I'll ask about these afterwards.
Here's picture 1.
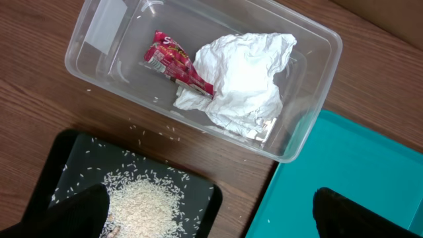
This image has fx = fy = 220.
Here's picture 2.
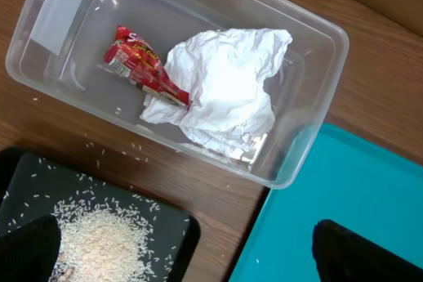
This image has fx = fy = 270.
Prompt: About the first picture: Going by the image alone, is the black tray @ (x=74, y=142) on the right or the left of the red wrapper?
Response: Left

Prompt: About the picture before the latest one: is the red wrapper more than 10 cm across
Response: No

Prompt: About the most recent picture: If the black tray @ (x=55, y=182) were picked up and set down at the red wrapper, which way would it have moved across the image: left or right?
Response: Right

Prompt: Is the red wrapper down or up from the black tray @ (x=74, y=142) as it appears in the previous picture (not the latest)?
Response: Up

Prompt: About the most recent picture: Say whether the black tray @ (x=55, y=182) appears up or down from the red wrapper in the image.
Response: Down

